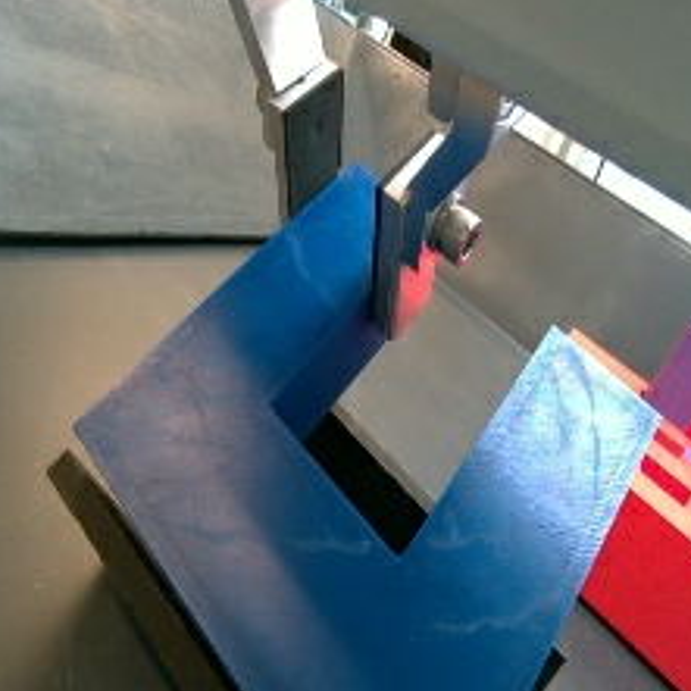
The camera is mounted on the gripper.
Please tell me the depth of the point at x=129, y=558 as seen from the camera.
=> about 15 centimeters
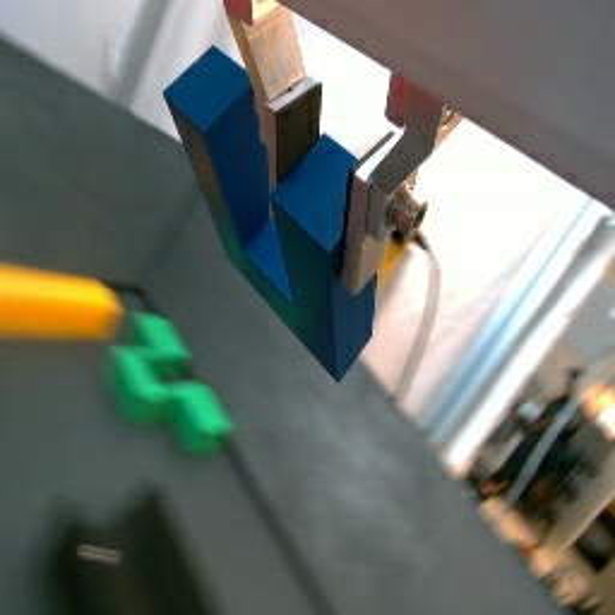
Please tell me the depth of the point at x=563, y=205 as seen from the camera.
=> about 49 centimeters
